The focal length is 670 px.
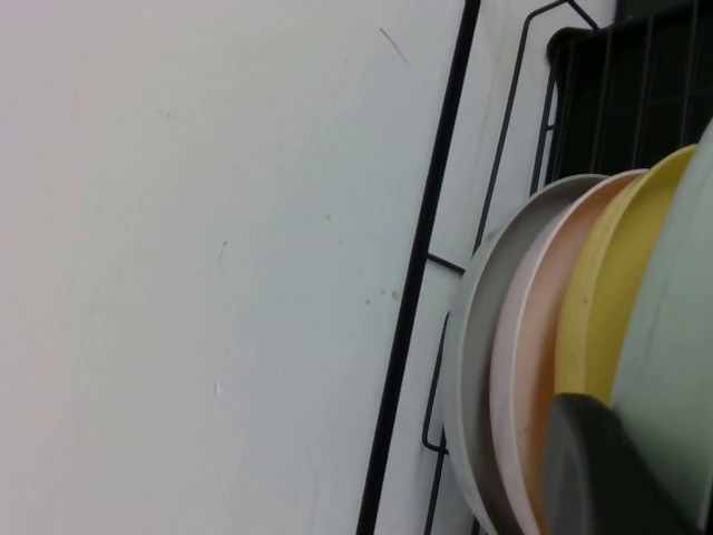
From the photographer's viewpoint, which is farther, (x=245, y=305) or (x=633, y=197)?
(x=245, y=305)

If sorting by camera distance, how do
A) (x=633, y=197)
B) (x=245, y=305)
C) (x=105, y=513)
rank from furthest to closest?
1. (x=245, y=305)
2. (x=105, y=513)
3. (x=633, y=197)

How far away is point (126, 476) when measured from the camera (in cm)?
30.9

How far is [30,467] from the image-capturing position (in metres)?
0.29

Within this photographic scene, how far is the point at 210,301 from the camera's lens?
33.6cm

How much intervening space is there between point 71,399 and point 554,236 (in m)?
0.22

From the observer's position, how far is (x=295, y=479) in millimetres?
364

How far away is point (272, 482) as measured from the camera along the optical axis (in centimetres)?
35.5

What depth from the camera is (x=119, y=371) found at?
12.16 inches

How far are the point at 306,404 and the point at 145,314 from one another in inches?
4.08

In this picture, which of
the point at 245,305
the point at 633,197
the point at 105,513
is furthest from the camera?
the point at 245,305

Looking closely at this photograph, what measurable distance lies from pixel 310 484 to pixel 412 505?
3.17 inches

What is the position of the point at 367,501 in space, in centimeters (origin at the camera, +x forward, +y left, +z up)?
(39.3, -0.8, -13.1)

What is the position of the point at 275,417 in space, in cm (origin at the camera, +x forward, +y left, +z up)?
(35.7, 4.1, -7.5)

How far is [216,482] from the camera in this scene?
1.102 feet

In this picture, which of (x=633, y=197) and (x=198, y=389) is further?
(x=198, y=389)

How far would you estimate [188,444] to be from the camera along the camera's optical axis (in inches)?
12.90

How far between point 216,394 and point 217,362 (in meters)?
0.01

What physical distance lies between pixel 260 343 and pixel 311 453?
0.227 feet

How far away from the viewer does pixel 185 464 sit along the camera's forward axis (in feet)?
1.07

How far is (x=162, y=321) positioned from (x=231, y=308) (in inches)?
1.43

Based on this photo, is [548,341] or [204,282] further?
[204,282]

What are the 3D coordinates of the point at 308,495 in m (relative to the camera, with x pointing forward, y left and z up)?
(0.369, 0.024, -0.120)
